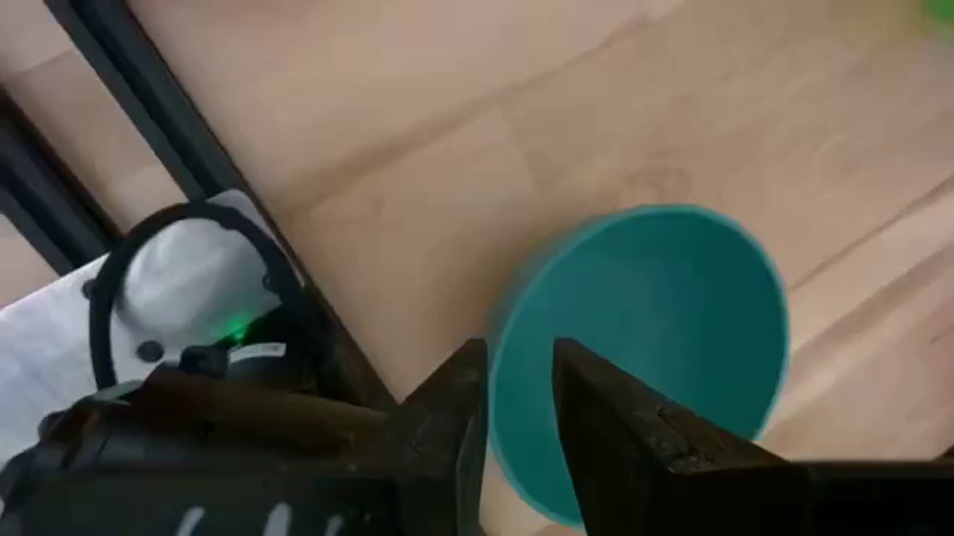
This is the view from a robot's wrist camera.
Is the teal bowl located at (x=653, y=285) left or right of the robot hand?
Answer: right
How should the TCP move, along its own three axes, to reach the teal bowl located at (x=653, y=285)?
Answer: 83 mm right, 40 mm down, 147 mm forward
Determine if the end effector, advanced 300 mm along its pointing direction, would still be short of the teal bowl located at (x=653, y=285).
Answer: no
